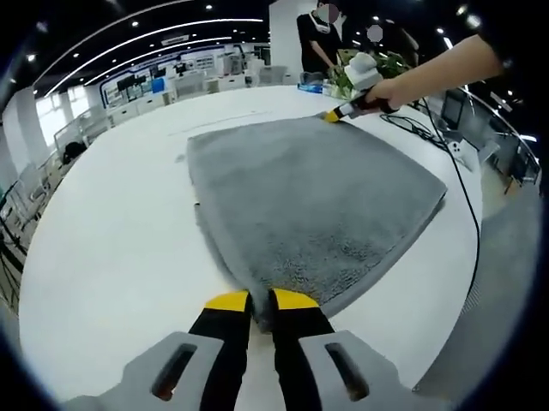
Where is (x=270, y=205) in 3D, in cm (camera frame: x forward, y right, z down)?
(17.6, 0.1, -0.3)

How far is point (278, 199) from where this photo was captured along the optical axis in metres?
0.181

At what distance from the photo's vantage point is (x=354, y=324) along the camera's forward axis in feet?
0.340

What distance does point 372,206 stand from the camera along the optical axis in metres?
0.175

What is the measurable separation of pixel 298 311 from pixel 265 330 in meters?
0.039

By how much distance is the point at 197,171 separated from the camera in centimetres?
22.7

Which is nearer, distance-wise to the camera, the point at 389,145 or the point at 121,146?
the point at 389,145

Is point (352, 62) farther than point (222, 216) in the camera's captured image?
Yes

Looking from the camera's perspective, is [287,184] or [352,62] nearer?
[287,184]

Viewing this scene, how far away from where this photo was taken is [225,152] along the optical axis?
0.255 metres

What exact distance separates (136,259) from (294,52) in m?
3.522

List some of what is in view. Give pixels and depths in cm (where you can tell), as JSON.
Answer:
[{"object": "white table", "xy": [111, 223]}, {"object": "grey towel", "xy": [309, 197], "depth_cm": 18.4}, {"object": "black cable", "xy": [459, 175]}]

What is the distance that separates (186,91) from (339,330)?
112.14 inches

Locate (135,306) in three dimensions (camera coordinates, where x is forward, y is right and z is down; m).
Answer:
(0.109, -0.116, 0.085)

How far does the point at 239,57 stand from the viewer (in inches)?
97.76

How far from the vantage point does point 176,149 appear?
307mm

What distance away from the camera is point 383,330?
0.095m

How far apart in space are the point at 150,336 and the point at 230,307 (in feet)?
0.291
